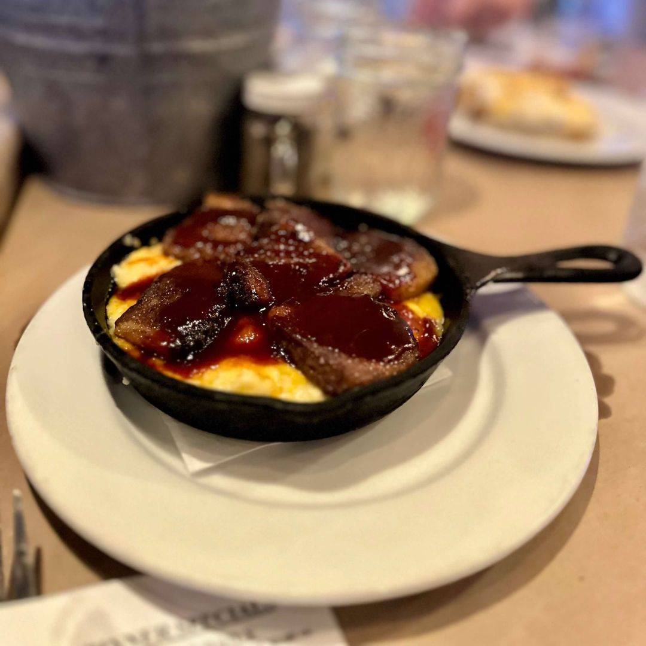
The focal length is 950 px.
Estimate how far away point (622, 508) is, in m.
0.411
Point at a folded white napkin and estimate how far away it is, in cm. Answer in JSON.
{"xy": [226, 447], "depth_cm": 40.6}
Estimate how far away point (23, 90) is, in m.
0.621
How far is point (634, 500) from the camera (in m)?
0.415
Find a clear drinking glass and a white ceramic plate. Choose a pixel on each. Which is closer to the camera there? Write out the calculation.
Clear drinking glass: pixel (393, 118), depth ~ 66.3 cm
White ceramic plate: pixel (314, 490), depth ~ 39.4 cm
Comparison: 39.4 < 66.3
Closer: white ceramic plate
